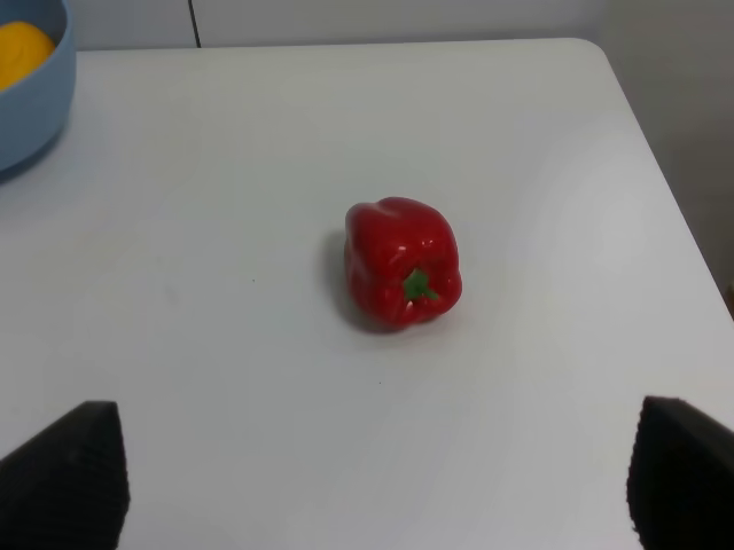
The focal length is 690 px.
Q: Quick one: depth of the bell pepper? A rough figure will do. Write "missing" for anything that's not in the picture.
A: ~16in
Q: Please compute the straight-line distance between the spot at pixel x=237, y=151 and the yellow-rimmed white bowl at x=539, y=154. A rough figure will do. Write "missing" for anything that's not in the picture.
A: missing
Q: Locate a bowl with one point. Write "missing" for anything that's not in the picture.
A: x=30, y=97
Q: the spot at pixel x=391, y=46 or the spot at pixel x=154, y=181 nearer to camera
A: the spot at pixel x=154, y=181
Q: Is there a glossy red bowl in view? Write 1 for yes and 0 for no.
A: 0
